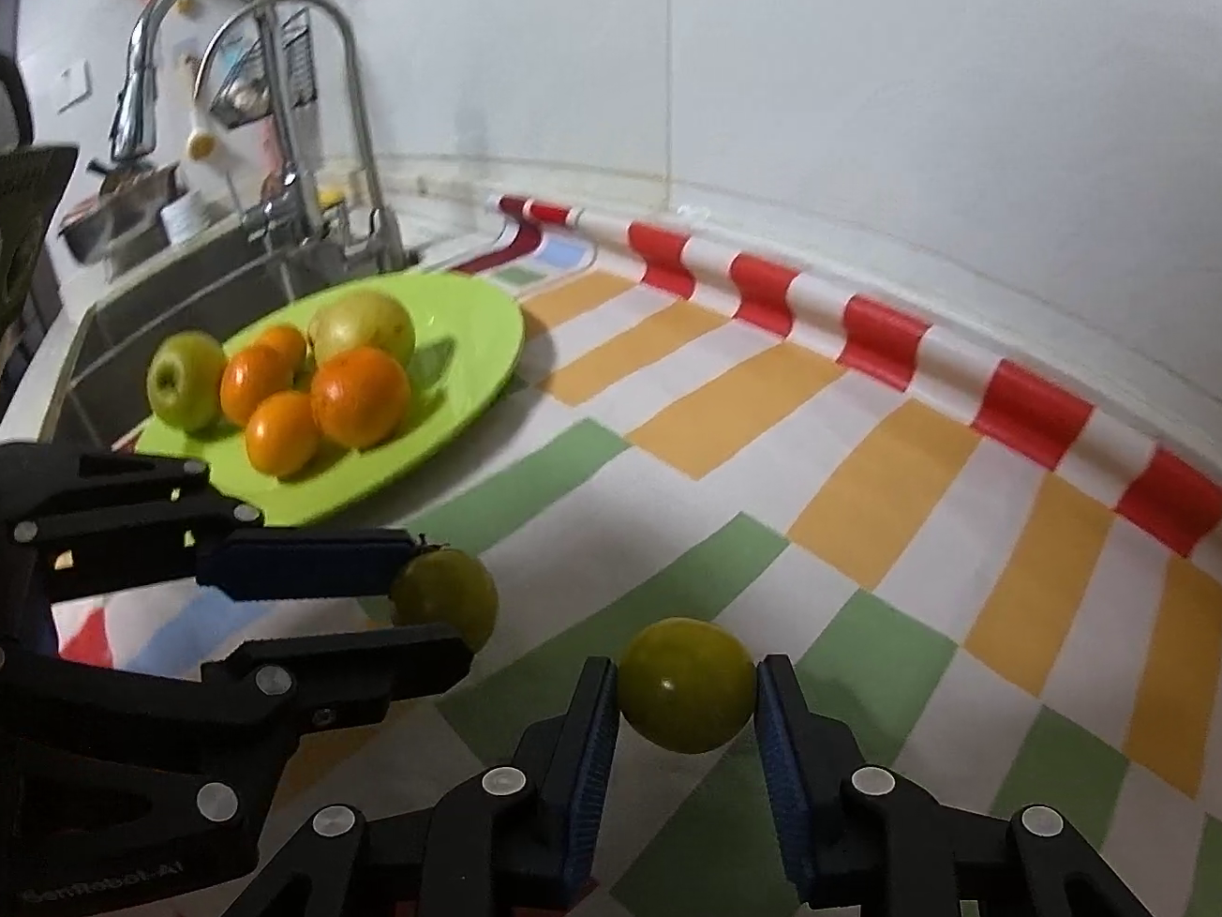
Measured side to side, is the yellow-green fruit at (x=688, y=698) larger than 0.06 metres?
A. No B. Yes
A
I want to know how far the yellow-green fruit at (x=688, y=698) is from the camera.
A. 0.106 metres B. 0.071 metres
A
